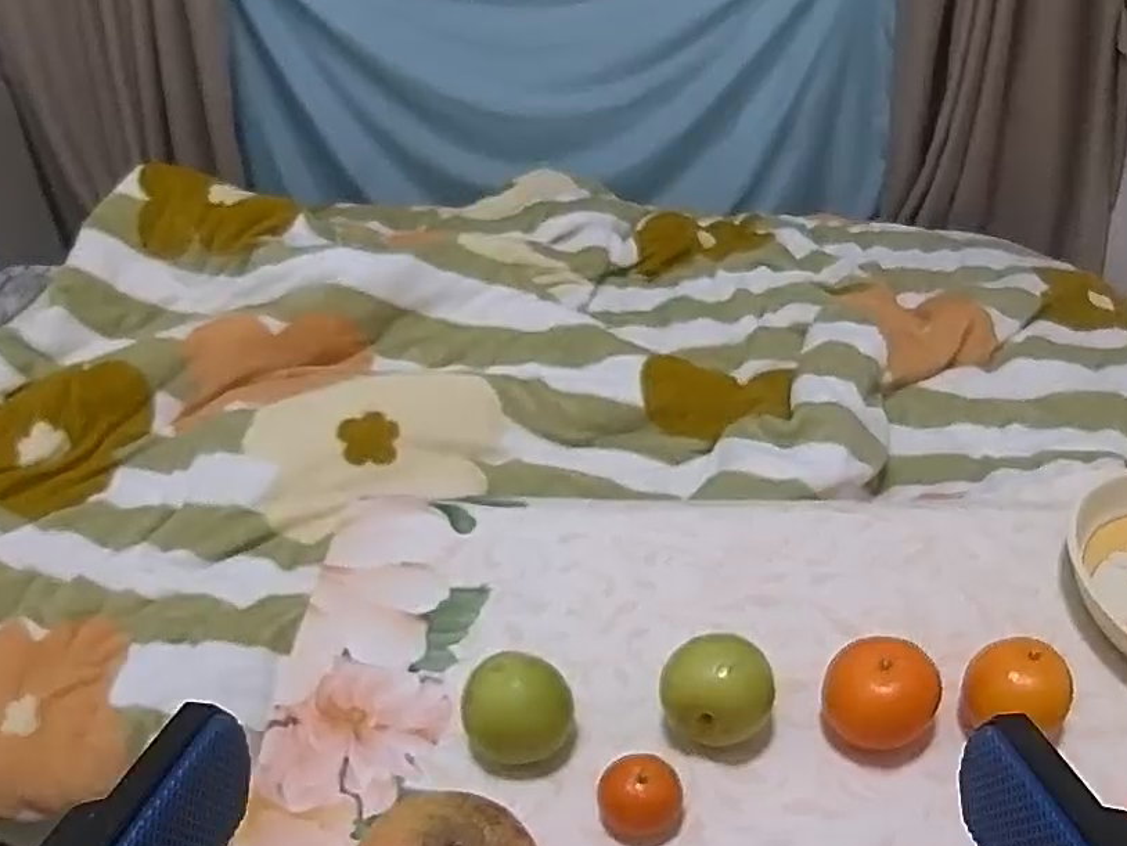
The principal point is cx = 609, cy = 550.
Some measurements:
Query: Taking the camera as the origin, where is the apple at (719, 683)? Express it as x, y, z in mm along x right, y up, z backward.
Result: [49, -95, -372]
